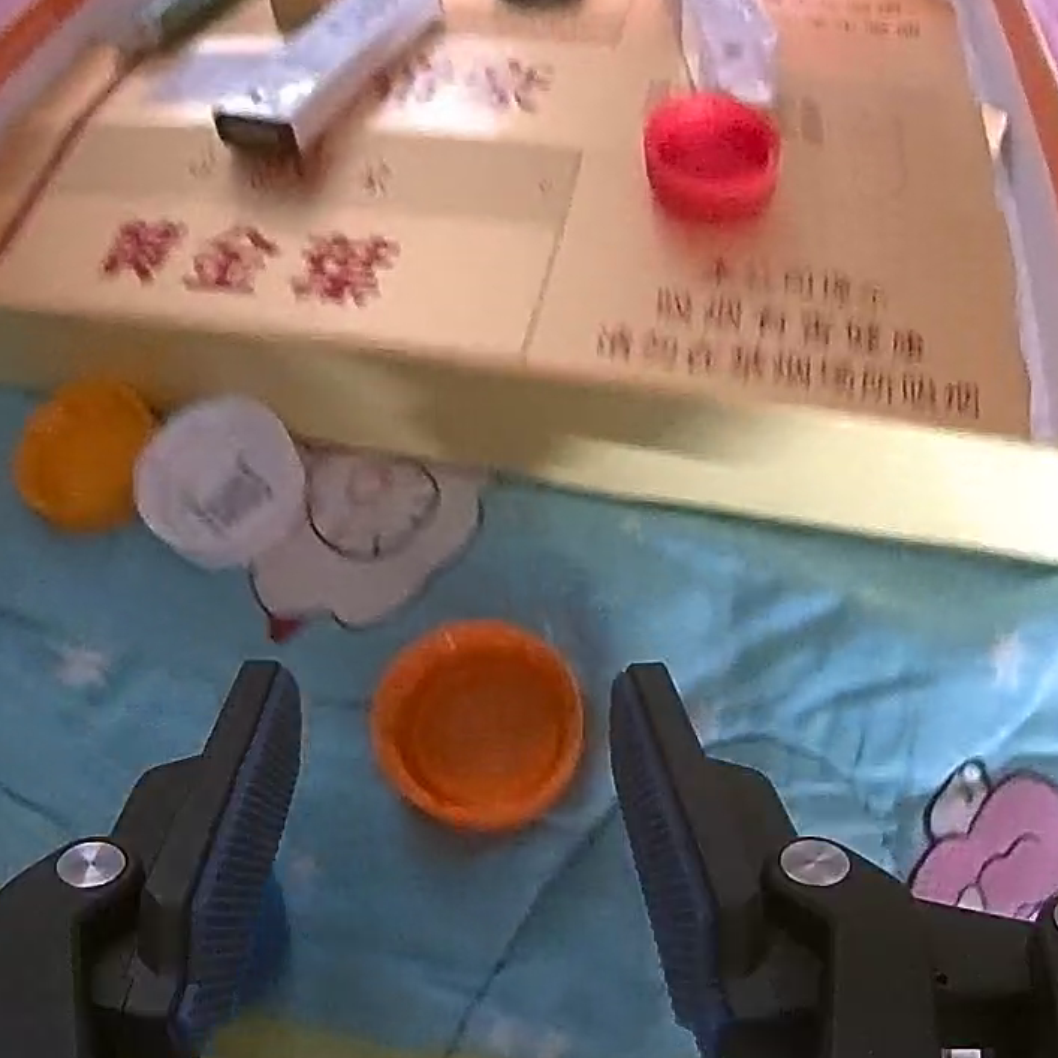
Operator: Starting your eye at the orange cap near column 475, row 716 in the image and moving it to the red cap near column 707, row 141, does your gaze move right or left?
1) right
2) left
Robot: 1
Operator: If a robot told to pick up whichever of the red cap near column 707, row 141 or the orange cap near column 475, row 716 is on the right grabbed the wrong one, which did it grab?
1) the orange cap
2) the red cap
Robot: 1
